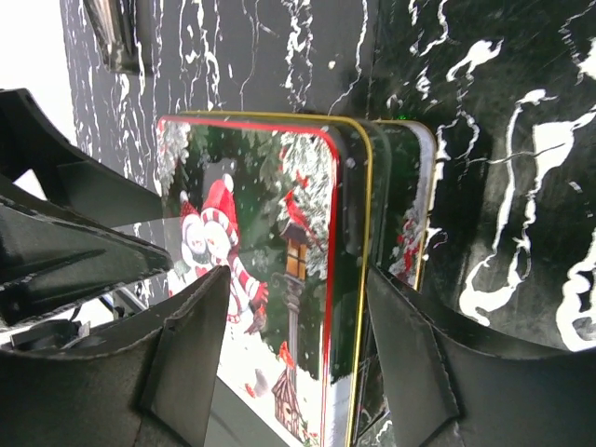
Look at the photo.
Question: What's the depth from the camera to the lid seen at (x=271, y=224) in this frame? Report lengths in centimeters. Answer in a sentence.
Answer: The lid seen at (x=271, y=224) lies at roughly 16 cm from the camera.

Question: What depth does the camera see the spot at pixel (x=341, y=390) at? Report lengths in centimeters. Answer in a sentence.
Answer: The depth of the spot at pixel (x=341, y=390) is 16 cm.

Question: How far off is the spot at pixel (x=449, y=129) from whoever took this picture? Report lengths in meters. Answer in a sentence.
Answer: The range from the camera to the spot at pixel (x=449, y=129) is 0.17 m.

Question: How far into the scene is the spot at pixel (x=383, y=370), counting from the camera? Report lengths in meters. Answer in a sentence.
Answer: The spot at pixel (x=383, y=370) has a depth from the camera of 0.12 m.

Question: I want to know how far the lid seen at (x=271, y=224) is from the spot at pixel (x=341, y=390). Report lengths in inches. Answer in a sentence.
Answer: Measured point to point, the lid seen at (x=271, y=224) and the spot at pixel (x=341, y=390) are 3 in apart.

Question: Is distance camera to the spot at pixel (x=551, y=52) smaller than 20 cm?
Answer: Yep.

